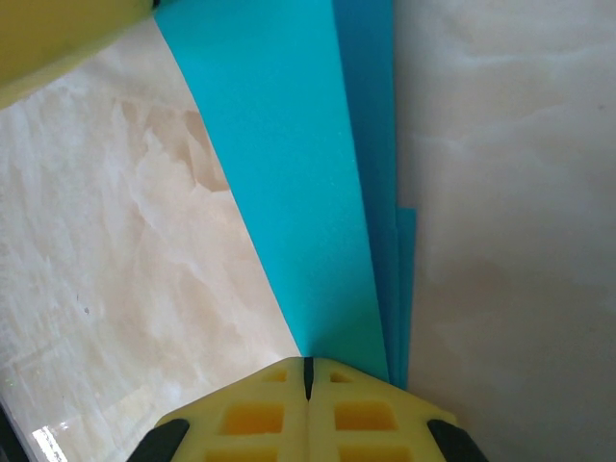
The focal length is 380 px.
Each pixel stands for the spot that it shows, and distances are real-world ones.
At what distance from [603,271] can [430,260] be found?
0.027 meters

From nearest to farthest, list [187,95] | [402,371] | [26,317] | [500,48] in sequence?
[500,48] → [402,371] → [187,95] → [26,317]

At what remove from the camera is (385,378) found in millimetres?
83

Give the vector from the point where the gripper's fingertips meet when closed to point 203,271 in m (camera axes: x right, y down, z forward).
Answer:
(-0.033, -0.024, 0.024)

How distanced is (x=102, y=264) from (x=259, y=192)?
4.10 inches

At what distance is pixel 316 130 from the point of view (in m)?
0.077

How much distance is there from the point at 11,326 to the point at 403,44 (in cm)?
31.8

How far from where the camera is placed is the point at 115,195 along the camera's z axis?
144 mm

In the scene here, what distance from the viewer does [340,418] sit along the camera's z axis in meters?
0.072

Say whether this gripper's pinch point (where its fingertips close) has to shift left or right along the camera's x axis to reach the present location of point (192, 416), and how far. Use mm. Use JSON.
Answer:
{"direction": "left", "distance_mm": 21}

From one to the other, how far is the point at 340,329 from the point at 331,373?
1.1 centimetres

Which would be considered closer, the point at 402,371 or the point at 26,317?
the point at 402,371

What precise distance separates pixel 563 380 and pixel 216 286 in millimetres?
88

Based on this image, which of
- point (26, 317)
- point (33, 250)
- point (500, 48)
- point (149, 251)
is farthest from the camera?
point (26, 317)

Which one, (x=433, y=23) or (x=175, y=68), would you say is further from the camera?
(x=175, y=68)

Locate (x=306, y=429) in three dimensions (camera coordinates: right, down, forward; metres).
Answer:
(0.000, 0.032, 0.061)

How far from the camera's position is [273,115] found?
8.0 centimetres

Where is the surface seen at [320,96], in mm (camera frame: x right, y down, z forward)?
(2, -27, 74)

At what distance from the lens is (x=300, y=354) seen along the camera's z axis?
98 mm

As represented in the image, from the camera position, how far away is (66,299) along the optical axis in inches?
7.57

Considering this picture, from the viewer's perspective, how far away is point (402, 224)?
0.247 feet

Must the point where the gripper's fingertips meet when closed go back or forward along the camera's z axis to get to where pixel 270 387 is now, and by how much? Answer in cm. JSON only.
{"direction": "back", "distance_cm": 1.8}

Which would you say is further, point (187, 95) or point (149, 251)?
point (149, 251)

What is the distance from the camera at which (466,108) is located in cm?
6.5

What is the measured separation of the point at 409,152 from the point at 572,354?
4.4 centimetres

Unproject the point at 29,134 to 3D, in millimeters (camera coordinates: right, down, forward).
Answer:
(-139, -50, 187)

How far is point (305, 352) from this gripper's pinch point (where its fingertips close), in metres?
0.006
